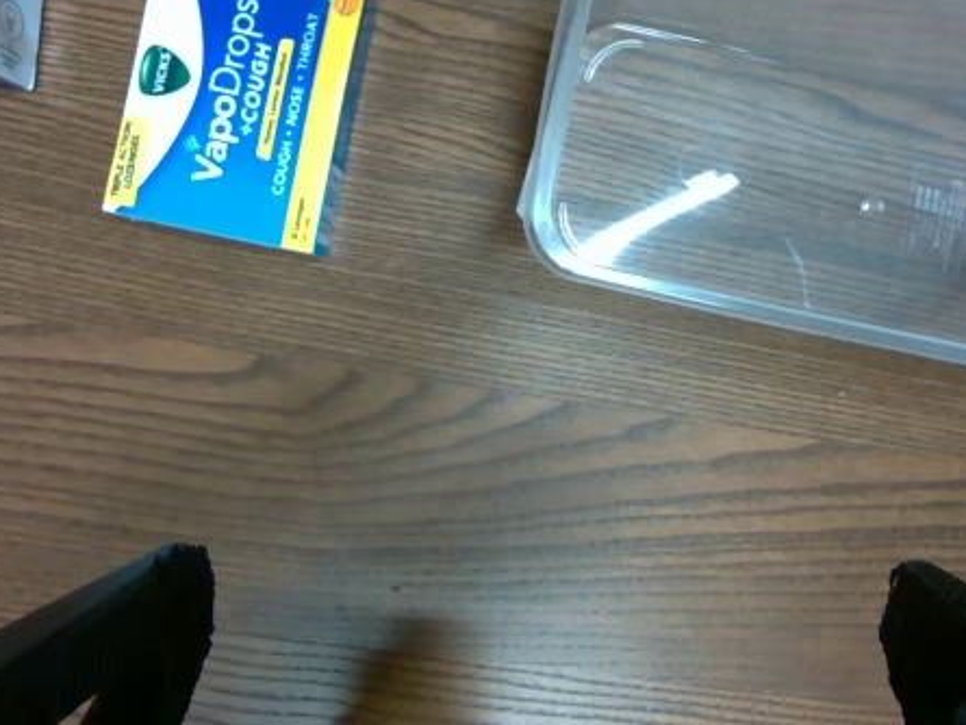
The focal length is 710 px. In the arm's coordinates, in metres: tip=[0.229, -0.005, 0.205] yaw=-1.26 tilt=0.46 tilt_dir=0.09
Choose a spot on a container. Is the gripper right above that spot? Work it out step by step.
Container: pixel (886, 148)
Going straight down, the gripper lands at: (489, 407)
Error right in the image ≈ 0.182 m
Error up in the image ≈ 0.119 m
Image right, in the arm's axes = (cos(yaw), sin(yaw)) = (cos(-1.26), sin(-1.26)) = (0.306, -0.952)
Image up, in the arm's axes = (-sin(yaw), cos(yaw)) = (0.952, 0.306)
Move = error right × image right + error up × image up = 0.182 × (0.306, -0.952) + 0.119 × (0.952, 0.306) = (0.169, -0.137) m
New position = tip + move = (0.229, -0.005) + (0.169, -0.137) = (0.398, -0.142) m
Length of the move = √(0.169² + (-0.137)²) = 0.218 m
Lined up (within 0.02 m)? 0.218 ≥ 0.02, so no
